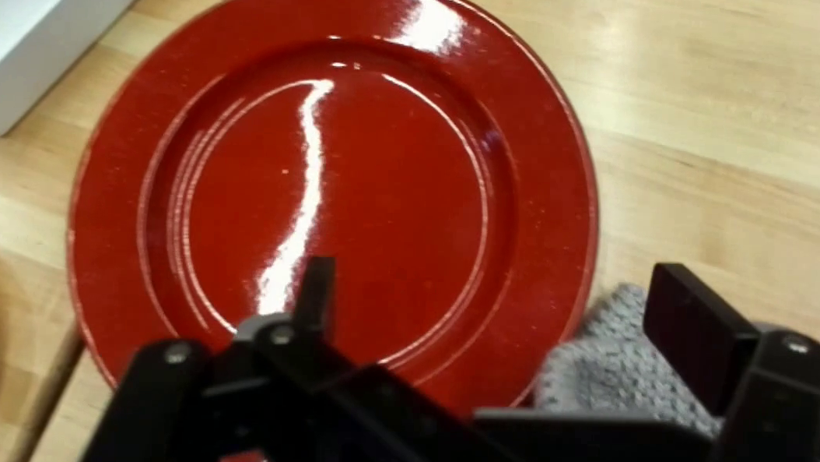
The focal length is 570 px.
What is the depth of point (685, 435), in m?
0.091
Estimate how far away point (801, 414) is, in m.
0.087
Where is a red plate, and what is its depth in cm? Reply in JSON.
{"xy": [341, 125], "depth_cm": 30.8}
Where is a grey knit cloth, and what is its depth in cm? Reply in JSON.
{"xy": [607, 374], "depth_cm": 24.2}
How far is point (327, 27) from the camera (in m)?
0.312
